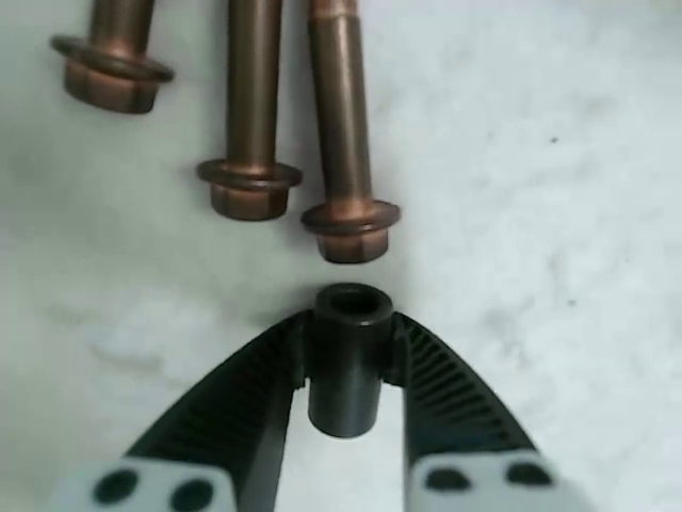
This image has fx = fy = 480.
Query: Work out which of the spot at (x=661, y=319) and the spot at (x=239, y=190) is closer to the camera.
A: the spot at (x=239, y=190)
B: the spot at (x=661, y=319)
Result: A: the spot at (x=239, y=190)
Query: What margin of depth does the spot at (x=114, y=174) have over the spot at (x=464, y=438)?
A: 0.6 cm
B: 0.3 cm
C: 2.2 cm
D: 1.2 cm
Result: C: 2.2 cm
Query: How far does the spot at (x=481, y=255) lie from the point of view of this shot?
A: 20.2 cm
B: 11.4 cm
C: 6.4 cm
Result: B: 11.4 cm
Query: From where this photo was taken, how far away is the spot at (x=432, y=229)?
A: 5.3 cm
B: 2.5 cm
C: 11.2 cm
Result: C: 11.2 cm
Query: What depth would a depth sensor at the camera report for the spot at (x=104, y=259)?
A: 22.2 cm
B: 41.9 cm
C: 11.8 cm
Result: C: 11.8 cm
